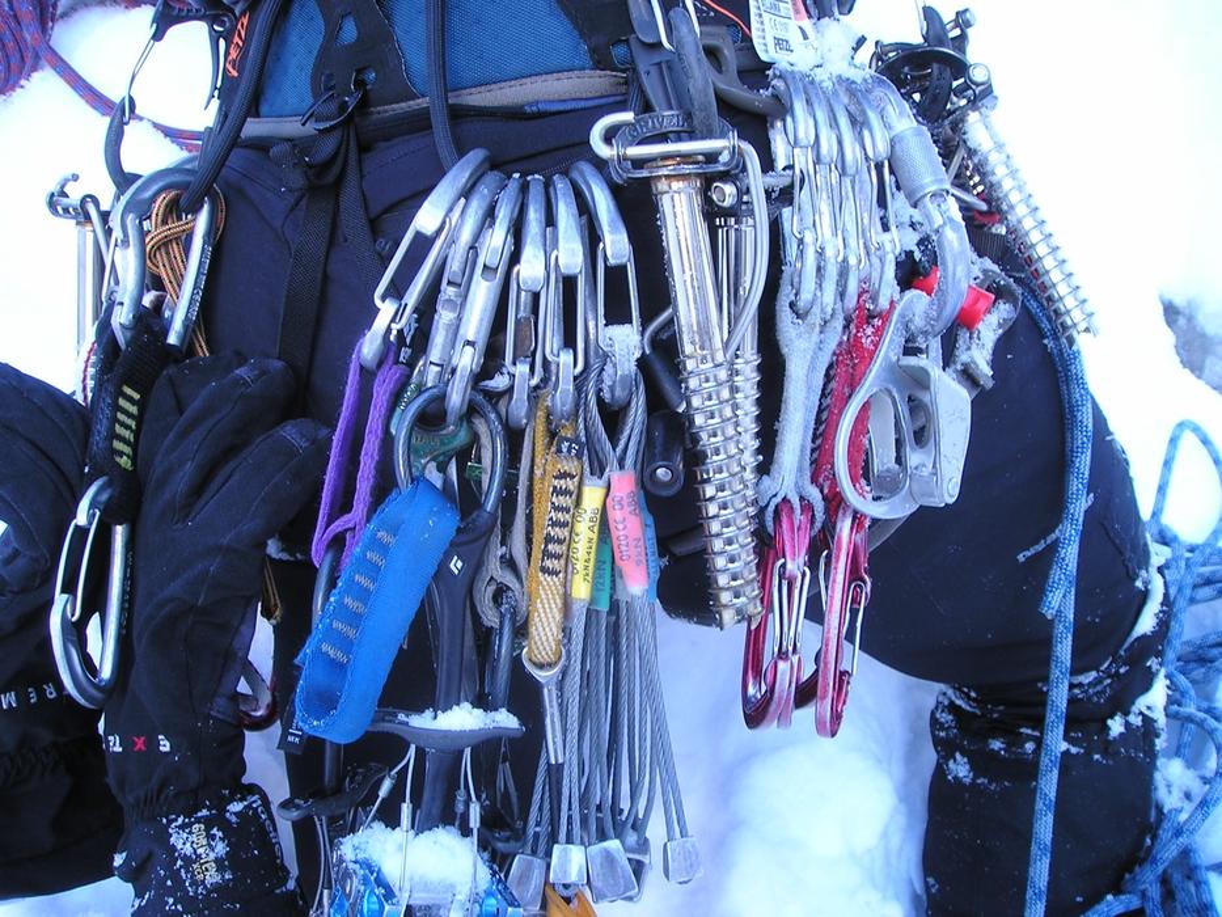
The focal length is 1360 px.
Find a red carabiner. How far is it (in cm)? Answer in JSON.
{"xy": [838, 622], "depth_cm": 55.7}
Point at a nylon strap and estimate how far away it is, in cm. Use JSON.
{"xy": [550, 537], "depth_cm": 52.8}
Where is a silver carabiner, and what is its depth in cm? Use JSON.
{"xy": [482, 301], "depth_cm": 51.4}
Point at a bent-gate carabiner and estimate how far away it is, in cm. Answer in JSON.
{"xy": [76, 596], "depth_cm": 54.3}
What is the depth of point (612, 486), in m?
0.52
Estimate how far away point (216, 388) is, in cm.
53.5
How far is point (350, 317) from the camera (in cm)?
55.1
